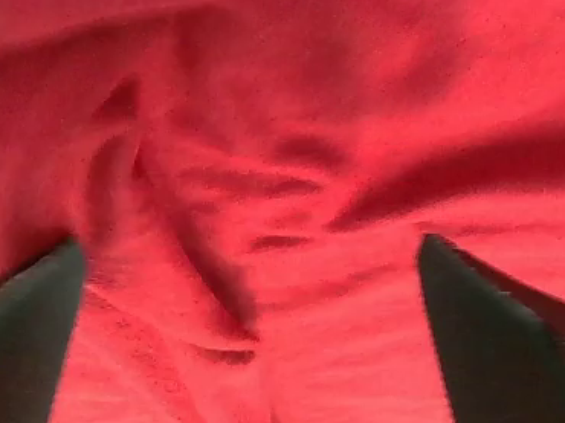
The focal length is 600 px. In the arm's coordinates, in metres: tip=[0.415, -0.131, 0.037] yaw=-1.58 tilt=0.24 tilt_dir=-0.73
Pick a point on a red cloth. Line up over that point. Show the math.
Red cloth: at (248, 55)
Where the gripper would land: (238, 198)
Offset right in the image ~ 0.004 m
Offset up in the image ~ 0.043 m
Image right, in the arm's axes = (cos(yaw), sin(yaw)) = (cos(-1.58), sin(-1.58)) = (-0.009, -1.000)
Image up, in the arm's axes = (-sin(yaw), cos(yaw)) = (1.000, -0.009)
Move = offset right * image right + offset up * image up = 0.004 * (-0.009, -1.000) + 0.043 * (1.000, -0.009) = (0.043, -0.004) m
Goal = tip + move = (0.415, -0.131) + (0.043, -0.004) = (0.458, -0.135) m
Length of the move = sqrt(0.043**2 + (-0.004)**2) = 0.043 m
Already lined up (within 0.02 m)? 0.043 >= 0.02, so no
